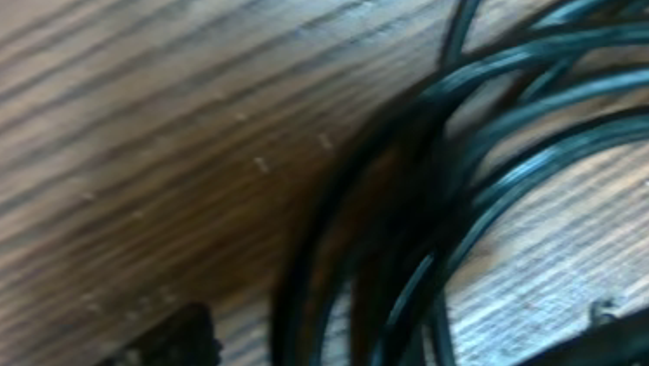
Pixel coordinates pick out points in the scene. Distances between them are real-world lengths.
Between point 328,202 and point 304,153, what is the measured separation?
11mm

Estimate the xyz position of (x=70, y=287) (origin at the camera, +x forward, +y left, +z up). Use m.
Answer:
(0.117, 0.047, -0.019)

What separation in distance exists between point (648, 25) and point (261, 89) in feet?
0.237

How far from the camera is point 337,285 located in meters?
0.114

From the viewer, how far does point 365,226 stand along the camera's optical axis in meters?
0.113

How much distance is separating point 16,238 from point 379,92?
0.073 metres

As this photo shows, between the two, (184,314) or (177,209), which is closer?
(184,314)

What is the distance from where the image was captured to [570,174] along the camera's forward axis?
112 millimetres

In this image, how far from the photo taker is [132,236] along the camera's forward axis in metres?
0.115

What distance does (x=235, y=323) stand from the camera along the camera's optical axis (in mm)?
118

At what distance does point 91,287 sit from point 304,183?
45mm

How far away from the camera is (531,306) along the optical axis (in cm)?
11.8

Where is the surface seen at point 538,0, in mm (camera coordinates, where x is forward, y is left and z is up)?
(105, -42, 36)

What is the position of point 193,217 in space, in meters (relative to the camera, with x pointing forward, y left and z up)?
(0.114, 0.025, -0.006)

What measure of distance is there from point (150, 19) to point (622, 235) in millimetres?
104

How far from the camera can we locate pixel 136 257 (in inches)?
4.54

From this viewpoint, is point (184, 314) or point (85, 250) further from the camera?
point (85, 250)

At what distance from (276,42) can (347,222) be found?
0.038 meters

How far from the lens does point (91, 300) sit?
117mm

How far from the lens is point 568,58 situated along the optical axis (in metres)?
0.101
